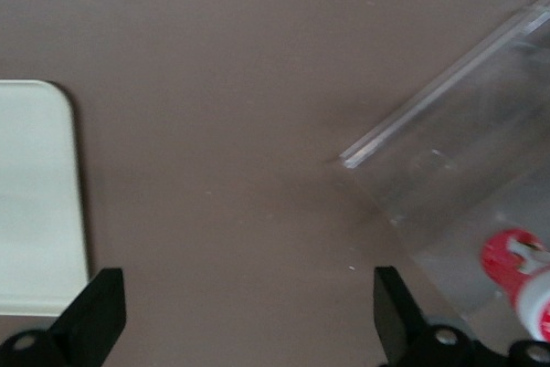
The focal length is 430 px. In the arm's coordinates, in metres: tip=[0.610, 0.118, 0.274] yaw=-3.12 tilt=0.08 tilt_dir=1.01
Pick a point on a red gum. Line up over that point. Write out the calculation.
Red gum: at (549, 291)
Going straight down, the gripper lands at: (281, 123)
Error right in the image ≈ 0.181 m
Error up in the image ≈ -0.081 m
Image right, in the arm's axes = (cos(yaw), sin(yaw)) = (cos(-3.12), sin(-3.12)) = (-1.000, -0.022)
Image up, in the arm's axes = (-sin(yaw), cos(yaw)) = (0.022, -1.000)
Move = error right × image right + error up × image up = 0.181 × (-1.000, -0.022) + (-0.081) × (0.022, -1.000) = (-0.183, 0.077) m
Target = tip + move = (0.610, 0.118) + (-0.183, 0.077) = (0.427, 0.195) m
Length of the move = √((-0.183)² + 0.077²) = 0.199 m
Lined up before moving (within 0.02 m)? 0.199 ≥ 0.02, so no
